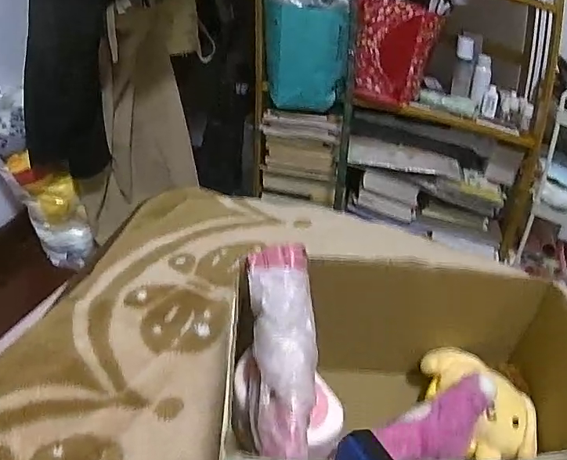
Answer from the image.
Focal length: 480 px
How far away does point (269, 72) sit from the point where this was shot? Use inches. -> Roughly 43 in
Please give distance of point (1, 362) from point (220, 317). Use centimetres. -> Roughly 20 cm
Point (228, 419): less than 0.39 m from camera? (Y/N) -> Y
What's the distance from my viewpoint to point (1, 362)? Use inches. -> Roughly 14 in
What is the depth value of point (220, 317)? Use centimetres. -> Roughly 43 cm
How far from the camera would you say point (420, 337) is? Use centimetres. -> Roughly 35 cm
